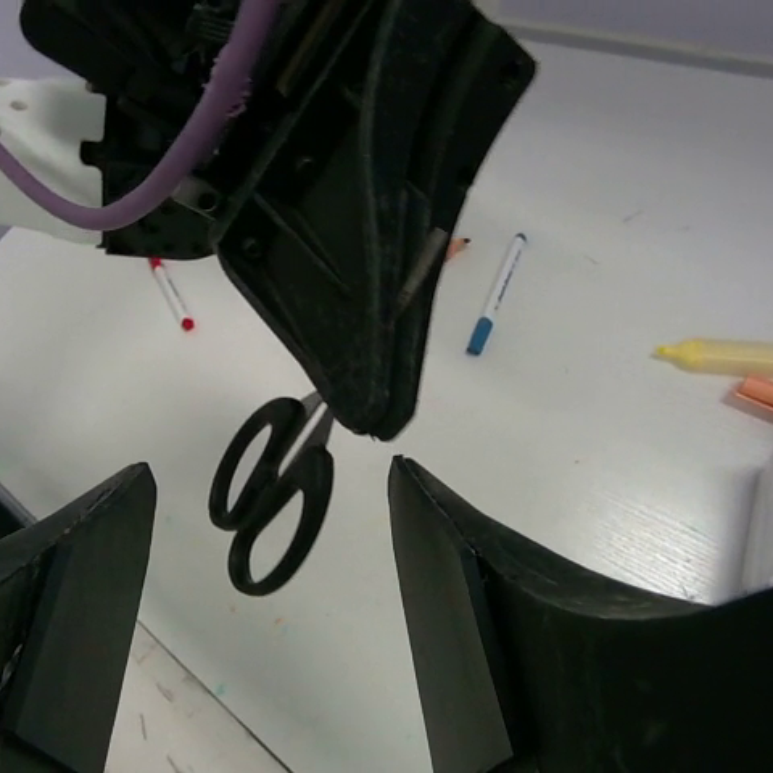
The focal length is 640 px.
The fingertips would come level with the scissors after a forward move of 2 cm.
